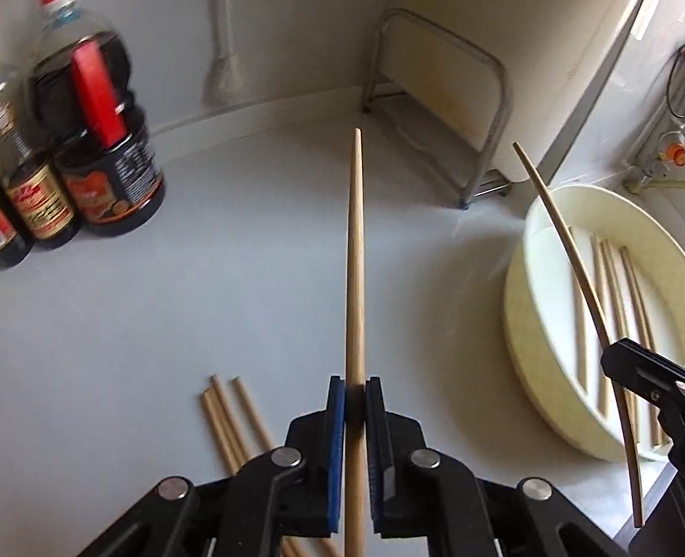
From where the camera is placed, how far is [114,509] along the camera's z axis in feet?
0.62

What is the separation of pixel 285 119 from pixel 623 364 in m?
0.44

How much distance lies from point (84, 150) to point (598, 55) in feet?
1.43

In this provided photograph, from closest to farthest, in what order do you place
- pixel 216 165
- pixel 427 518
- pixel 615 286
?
pixel 427 518, pixel 615 286, pixel 216 165

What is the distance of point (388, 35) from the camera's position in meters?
0.37

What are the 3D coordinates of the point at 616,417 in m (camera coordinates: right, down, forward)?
(0.237, 0.118, 0.229)

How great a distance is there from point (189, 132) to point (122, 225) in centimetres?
14.2

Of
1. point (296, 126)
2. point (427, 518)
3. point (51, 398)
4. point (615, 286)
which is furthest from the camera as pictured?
point (296, 126)

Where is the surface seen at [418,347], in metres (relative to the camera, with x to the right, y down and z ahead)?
(0.062, 0.056, 0.288)

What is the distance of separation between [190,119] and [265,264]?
21.9 centimetres

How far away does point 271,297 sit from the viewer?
11.86 inches

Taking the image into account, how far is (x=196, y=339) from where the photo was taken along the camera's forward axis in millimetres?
274

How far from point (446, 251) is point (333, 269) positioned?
0.11m

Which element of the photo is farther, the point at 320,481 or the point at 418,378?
the point at 418,378

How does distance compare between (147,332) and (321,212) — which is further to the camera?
(321,212)

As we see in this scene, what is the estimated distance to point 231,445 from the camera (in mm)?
228

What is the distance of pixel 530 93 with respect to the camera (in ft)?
0.83

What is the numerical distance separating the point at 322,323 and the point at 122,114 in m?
0.26

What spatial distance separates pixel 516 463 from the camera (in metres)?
0.24

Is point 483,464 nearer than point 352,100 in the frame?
Yes

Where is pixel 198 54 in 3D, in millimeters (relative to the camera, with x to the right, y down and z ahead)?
(-157, -245, 317)

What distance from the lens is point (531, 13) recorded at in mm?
220

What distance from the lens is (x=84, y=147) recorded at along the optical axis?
23.9 centimetres
